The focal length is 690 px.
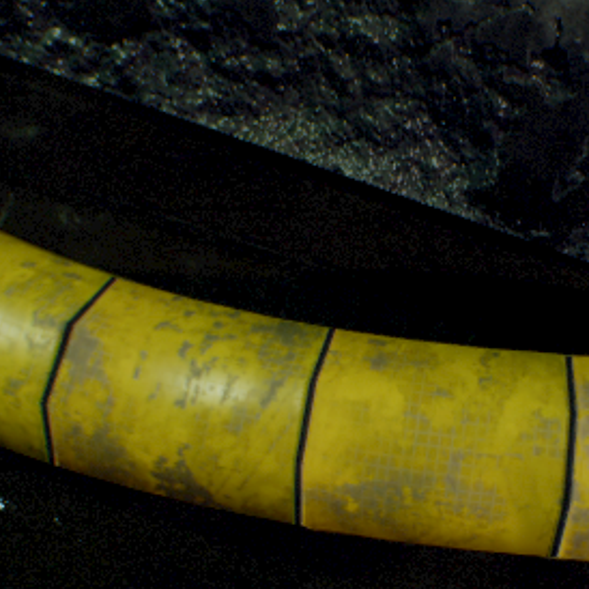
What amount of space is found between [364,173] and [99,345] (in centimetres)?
100

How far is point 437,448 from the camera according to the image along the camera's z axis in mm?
1140

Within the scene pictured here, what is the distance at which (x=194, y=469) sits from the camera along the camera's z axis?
4.13ft

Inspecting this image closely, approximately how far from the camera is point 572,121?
1.85 metres

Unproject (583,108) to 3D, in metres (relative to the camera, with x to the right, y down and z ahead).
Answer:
(0.77, -0.48, 1.83)

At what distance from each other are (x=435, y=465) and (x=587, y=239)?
1.15m

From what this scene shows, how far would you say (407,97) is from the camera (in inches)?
75.3

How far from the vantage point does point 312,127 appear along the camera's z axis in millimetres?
2000

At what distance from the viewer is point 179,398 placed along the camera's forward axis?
4.12ft

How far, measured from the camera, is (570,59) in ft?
5.86

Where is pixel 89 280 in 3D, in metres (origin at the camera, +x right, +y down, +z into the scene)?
(-0.37, -0.01, 1.42)

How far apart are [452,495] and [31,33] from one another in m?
1.60

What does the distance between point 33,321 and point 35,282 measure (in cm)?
10

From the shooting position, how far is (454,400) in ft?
3.79

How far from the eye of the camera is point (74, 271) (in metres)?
1.44

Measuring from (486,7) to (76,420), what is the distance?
1.34 m

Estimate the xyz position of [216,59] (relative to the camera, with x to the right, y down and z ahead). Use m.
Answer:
(-0.17, -0.57, 1.97)
